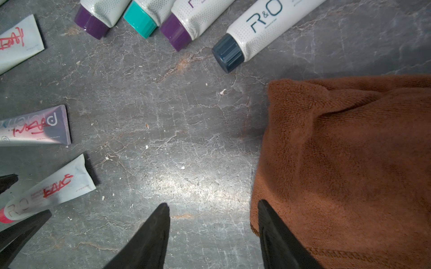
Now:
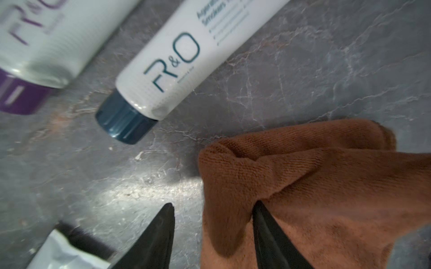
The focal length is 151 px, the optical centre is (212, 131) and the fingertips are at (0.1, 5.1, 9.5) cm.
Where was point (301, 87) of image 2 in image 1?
[363, 47]
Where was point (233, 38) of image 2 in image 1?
[305, 2]
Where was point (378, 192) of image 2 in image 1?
out of view
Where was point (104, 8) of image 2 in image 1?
out of view
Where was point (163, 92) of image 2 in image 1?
[255, 32]
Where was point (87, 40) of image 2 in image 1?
[214, 10]
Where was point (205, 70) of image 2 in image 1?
[283, 24]
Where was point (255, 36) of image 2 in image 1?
[322, 8]
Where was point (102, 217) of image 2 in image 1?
[190, 132]
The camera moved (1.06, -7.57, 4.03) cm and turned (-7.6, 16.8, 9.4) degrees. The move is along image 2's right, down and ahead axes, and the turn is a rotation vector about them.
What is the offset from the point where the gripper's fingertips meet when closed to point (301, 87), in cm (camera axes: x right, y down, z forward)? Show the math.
In image 1: (363, 47)
Lens distortion: small
Without the rotation = (363, 47) rotated by (7.6, -16.8, -9.4) degrees = (287, 21)
Disparity in y = 21 − 87 = -66 px
Pixels from centre = 21 − 131 = -110 px
Depth = (focal length × move down − pixels from centre × move ahead) ÷ disparity = (151 × (-7.57) − (-110) × 4.03) ÷ (-66) = (-1143.07 − (-443.3)) ÷ (-66) = -699.77 ÷ (-66) = 10.6 cm
Right of the camera ≈ 6.3 cm
Down from the camera ≈ -2.9 cm
From the fingertips = (right, down, depth) − fingertips = (6.3, -2.9, 10.6) − (0.1, 5.1, 9.5) = (6.2, -8.0, 1.1) cm
Would the fingertips close on that exact spot? no
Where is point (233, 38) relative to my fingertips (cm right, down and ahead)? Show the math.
In image 1: (305, 2)
Lens distortion: small, but non-square pixels can throw off triangulation
Estimated depth ≈ 8.4 cm
Right of the camera ≈ 1.1 cm
Down from the camera ≈ -4.8 cm
From the fingertips = (right, down, depth) − fingertips = (1.1, -4.8, 8.4) − (0.1, 5.1, 9.5) = (1.0, -9.9, -1.1) cm
Would the fingertips close on that exact spot? no
